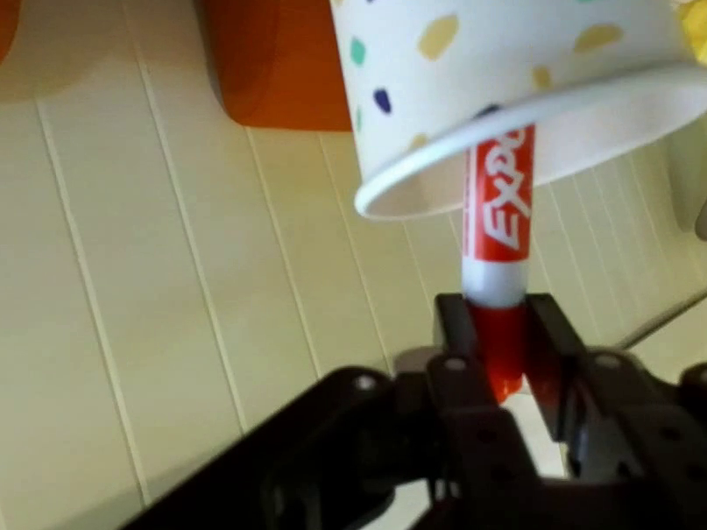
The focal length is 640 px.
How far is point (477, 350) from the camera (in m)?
0.14
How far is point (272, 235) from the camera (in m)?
0.54
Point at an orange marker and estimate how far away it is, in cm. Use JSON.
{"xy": [504, 216], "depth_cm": 15.8}
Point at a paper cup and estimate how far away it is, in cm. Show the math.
Pixel: (484, 33)
Edges: (343, 80), (683, 35)
Size in the image = √((683 - 343)² + (80 - 35)²) = 343 px
True size ≈ 7.4 cm
Distance = focal length × true size / size in the image = 640 × 7.4 / 343 = 13.8 cm
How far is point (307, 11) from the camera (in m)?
0.48
